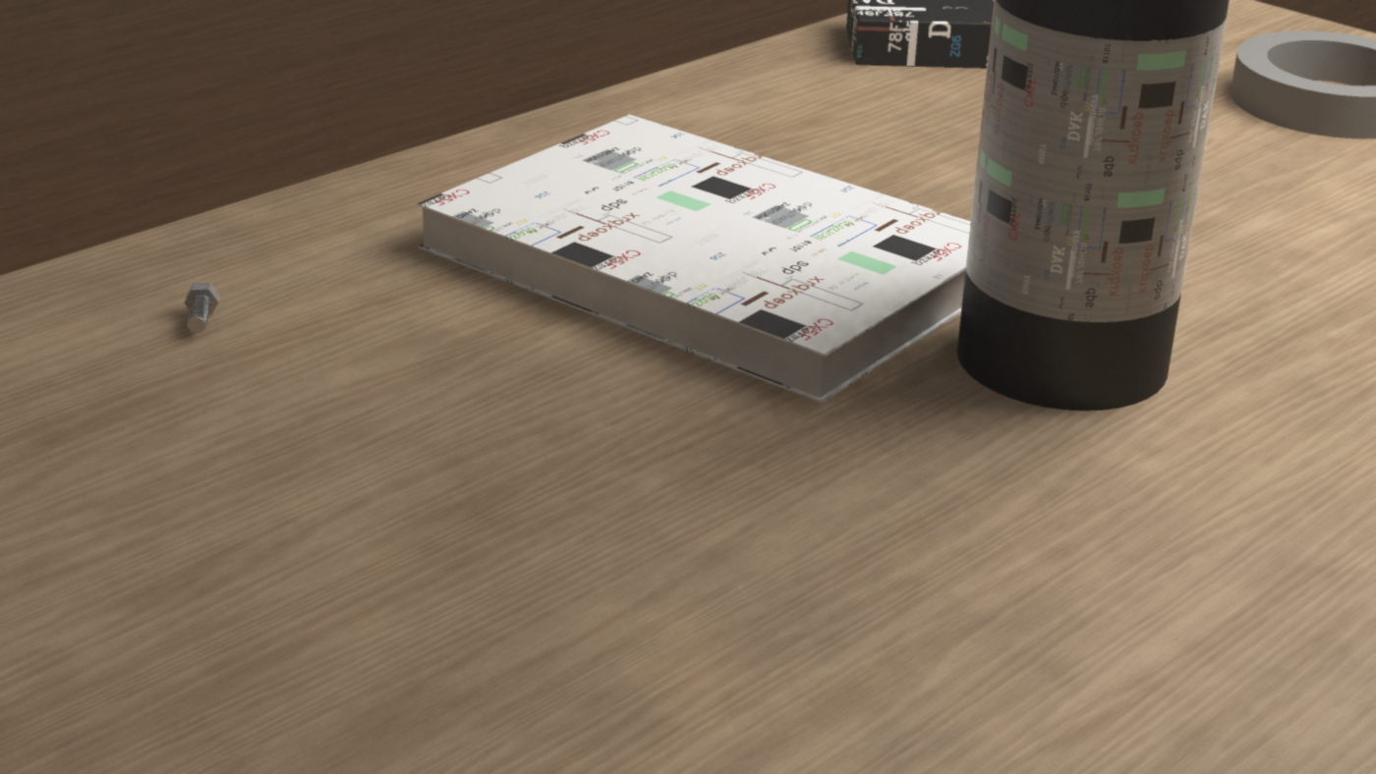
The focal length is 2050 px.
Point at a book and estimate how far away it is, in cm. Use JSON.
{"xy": [713, 251], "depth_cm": 89.2}
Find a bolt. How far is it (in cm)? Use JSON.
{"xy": [200, 305], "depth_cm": 85.7}
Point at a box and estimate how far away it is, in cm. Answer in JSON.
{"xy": [920, 32], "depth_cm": 117.0}
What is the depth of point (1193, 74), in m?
0.764
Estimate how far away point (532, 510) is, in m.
0.743
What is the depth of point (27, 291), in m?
0.886
